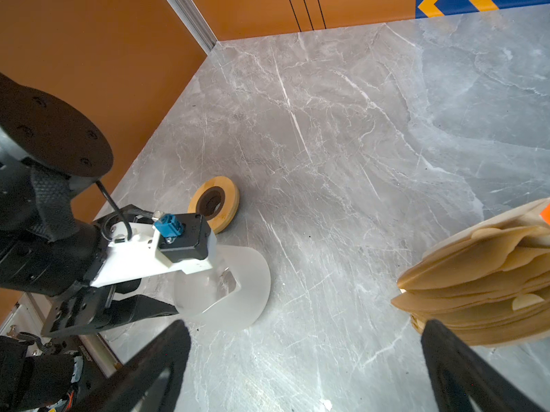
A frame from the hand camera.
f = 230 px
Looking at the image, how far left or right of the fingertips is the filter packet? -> 5.6in to the right
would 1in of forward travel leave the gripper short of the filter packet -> yes
